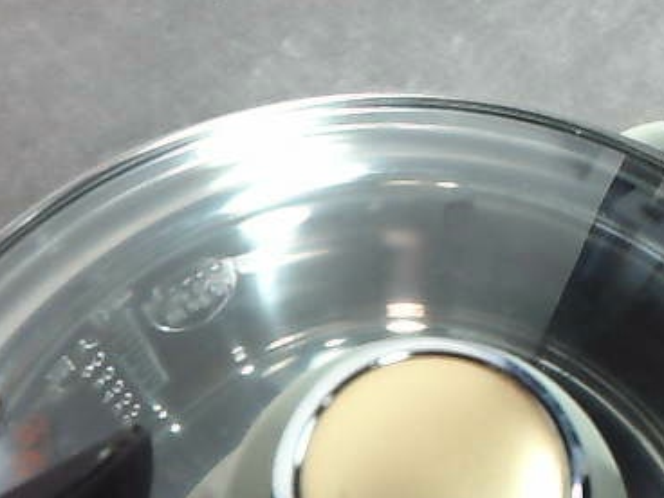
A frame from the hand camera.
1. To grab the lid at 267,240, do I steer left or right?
left
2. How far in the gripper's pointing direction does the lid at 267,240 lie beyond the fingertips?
roughly 8.9 centimeters
